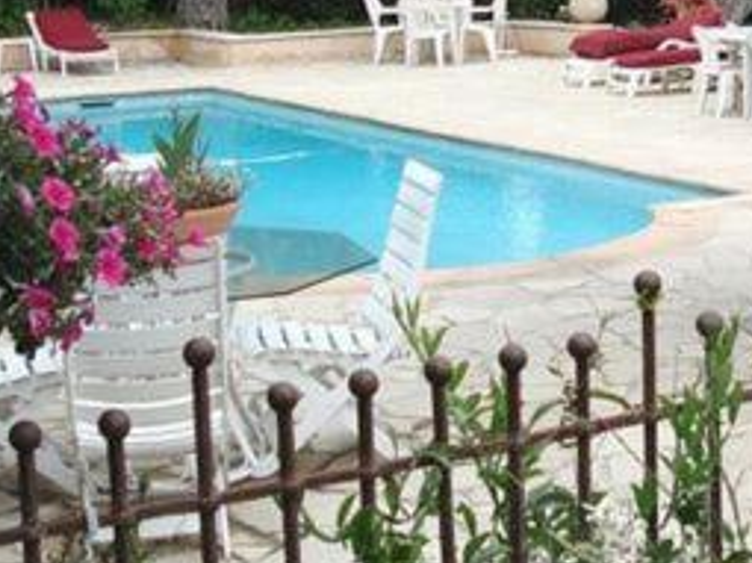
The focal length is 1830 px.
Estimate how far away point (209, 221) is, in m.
6.619
